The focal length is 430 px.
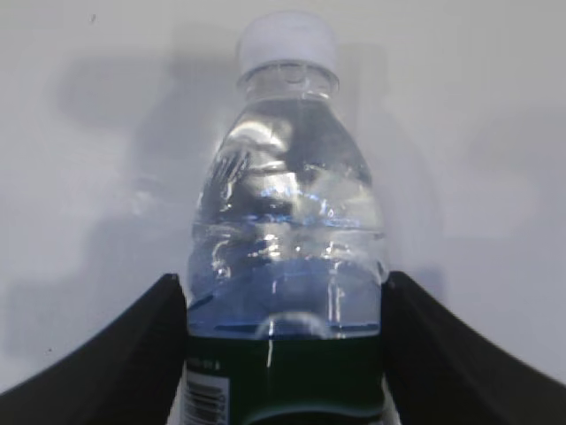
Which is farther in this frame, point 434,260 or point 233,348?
point 434,260

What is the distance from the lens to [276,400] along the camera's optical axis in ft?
0.305

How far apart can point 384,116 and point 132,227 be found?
10.3cm

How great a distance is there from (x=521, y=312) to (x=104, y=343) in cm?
14.0

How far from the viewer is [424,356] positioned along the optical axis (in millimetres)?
88

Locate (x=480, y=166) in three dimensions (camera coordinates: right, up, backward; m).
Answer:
(0.075, 0.011, -0.167)

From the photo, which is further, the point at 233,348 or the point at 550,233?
the point at 550,233

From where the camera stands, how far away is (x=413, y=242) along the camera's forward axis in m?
0.160

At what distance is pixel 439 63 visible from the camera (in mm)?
174

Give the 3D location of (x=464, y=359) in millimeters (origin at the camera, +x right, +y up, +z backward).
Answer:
(31, -29, -76)

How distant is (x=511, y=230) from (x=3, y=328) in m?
0.182

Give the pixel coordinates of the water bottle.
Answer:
[287, 203]

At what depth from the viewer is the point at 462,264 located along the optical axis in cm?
15.9

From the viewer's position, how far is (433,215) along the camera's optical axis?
0.162m

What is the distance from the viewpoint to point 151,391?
92 mm

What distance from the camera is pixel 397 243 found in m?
0.159

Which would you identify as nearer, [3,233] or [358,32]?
[3,233]
